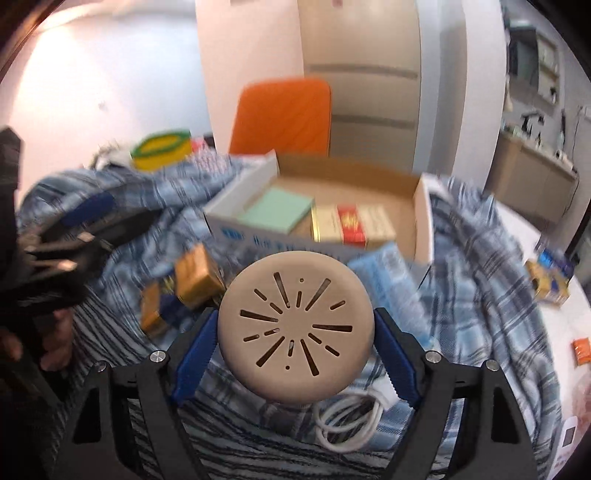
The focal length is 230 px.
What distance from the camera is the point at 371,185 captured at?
32.1 cm

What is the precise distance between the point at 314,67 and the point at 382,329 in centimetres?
105.0

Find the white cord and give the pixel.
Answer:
[347,425]

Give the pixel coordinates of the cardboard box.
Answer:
[423, 218]

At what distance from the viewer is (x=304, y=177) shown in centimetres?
36.0

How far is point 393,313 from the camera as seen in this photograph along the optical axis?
138mm

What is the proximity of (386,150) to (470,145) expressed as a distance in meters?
0.47

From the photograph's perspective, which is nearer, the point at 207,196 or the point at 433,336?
the point at 433,336

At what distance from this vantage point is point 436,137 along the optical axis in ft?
3.70

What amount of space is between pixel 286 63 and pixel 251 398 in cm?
165.0

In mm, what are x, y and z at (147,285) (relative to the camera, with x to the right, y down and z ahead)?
(-155, 38, 199)

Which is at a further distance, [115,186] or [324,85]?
[324,85]

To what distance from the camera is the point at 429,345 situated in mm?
127

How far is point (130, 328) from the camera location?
161mm

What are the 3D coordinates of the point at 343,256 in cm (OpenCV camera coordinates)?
(4.2, 0.6, 19.3)

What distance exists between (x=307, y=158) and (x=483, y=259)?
0.29 m

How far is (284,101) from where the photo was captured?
0.56 metres

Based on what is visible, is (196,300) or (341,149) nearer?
(196,300)

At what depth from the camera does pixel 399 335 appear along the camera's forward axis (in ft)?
0.28

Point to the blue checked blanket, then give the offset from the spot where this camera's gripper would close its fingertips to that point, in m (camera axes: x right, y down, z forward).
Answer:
[480,296], offset (0.185, 0.011, 0.038)
